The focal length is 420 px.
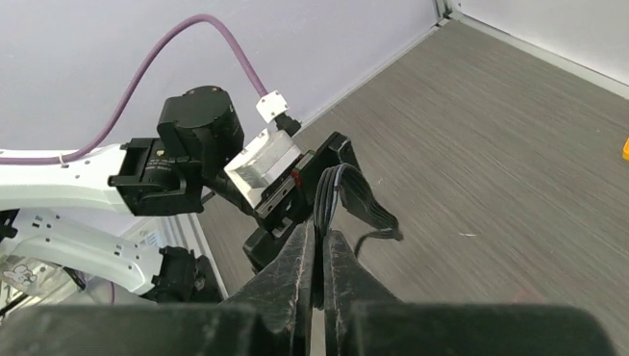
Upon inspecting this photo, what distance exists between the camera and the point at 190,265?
66.5cm

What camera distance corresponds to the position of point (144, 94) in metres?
0.80

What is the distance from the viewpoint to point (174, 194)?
420 millimetres

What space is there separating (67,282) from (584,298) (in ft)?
3.23

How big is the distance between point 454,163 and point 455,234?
0.443 feet

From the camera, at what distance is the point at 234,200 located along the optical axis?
0.42 metres

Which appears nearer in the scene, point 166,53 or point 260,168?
point 260,168

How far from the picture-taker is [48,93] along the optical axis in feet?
2.39

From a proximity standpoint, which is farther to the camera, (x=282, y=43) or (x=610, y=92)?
(x=282, y=43)

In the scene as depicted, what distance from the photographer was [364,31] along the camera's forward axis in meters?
0.93

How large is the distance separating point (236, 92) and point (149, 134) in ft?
0.63

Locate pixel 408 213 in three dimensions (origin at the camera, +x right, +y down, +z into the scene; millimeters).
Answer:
(154, 58, 677)

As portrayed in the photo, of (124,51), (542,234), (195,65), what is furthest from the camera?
(195,65)

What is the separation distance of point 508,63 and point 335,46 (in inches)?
14.07

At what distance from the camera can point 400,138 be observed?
2.557 feet

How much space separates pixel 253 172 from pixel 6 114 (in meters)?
0.63

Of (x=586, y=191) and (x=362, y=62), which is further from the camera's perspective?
(x=362, y=62)

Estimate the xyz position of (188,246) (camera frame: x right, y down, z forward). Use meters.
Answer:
(-0.252, 0.139, 0.841)

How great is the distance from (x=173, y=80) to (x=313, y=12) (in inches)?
12.15

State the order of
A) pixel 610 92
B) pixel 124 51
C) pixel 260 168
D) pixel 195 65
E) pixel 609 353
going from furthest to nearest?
pixel 195 65
pixel 124 51
pixel 610 92
pixel 260 168
pixel 609 353

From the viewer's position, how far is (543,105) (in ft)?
2.26

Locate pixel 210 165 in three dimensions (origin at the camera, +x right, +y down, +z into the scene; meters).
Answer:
(-0.098, -0.012, 0.397)

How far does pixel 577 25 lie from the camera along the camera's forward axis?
669 millimetres
